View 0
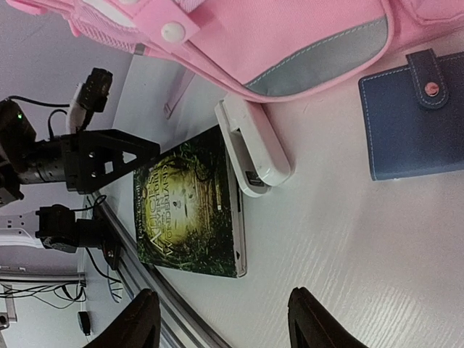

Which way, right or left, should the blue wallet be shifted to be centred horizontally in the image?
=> left
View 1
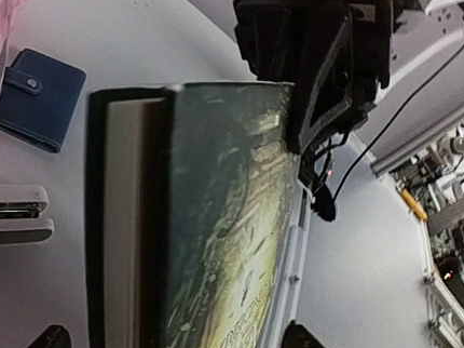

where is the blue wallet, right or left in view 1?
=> left
